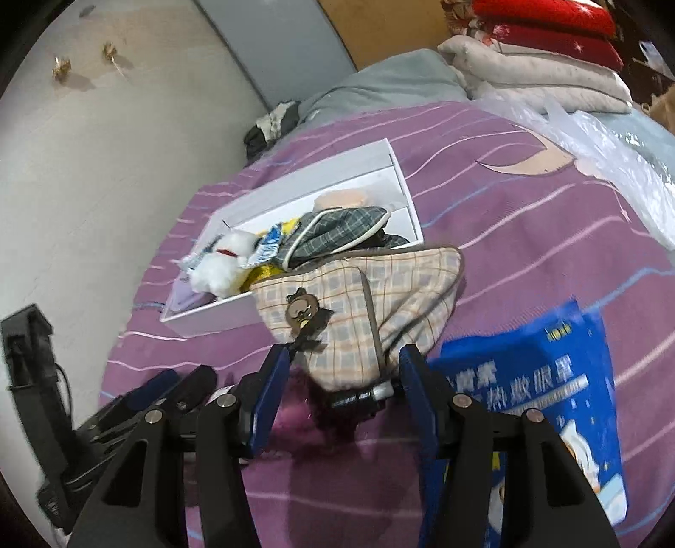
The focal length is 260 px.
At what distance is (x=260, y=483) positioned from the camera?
110 millimetres

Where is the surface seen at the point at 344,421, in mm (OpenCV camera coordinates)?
(4, 76, 120)

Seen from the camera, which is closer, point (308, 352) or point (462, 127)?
point (308, 352)

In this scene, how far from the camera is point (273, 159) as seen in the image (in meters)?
0.400

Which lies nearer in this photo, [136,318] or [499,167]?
[499,167]

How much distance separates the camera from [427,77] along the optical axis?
21.27 inches

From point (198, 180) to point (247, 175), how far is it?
1.051 ft

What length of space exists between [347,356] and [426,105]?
389 mm

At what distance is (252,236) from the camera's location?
9.24 inches

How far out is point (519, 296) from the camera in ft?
0.394

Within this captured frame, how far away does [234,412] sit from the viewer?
0.229ft

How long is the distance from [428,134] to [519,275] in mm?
226

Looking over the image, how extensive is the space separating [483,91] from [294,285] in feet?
1.649

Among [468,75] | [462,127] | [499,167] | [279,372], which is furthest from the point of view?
[468,75]

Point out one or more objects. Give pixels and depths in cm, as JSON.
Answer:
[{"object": "plaid pouch", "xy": [370, 295], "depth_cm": 12.6}]

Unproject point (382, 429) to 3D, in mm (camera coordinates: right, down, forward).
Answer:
(23, 80, 115)

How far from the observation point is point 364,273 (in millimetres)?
132

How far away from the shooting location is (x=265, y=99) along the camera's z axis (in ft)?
3.087
